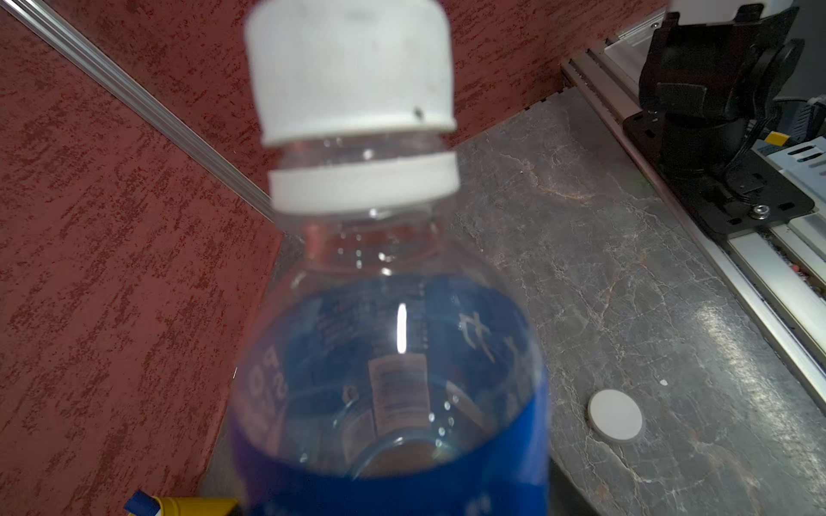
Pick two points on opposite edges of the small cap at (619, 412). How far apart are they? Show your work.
Real span ≈ 4.0 cm
Opposite edges: (599, 433), (633, 399)
Apparent span = √((633 − 599)² + (433 − 399)²) = 48 px
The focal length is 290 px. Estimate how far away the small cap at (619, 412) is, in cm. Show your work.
Depth = focal length × real span / apparent span = 290 × 4.0 / 48 = 24.2 cm
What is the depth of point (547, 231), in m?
0.383
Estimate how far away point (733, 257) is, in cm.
27.2
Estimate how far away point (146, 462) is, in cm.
43.5
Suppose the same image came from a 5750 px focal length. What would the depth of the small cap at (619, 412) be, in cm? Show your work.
Depth = focal length × real span / apparent span = 5750 × 4.0 / 48 = 479.2 cm
